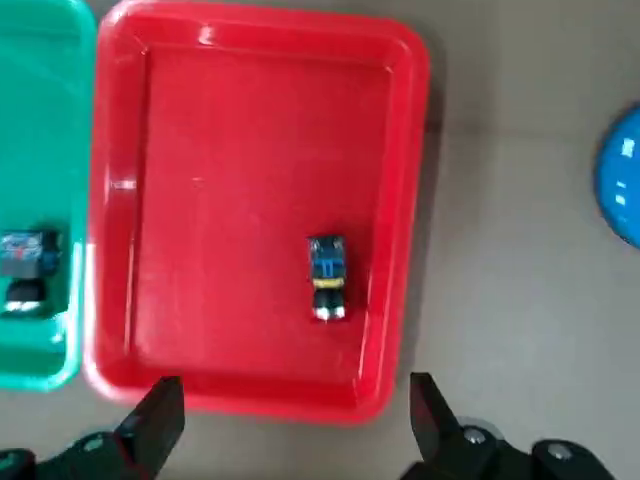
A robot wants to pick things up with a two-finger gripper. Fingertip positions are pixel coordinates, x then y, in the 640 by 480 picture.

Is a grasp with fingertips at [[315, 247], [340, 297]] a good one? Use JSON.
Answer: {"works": false, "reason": "too_narrow"}

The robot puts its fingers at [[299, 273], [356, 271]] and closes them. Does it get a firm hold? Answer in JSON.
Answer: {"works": true}

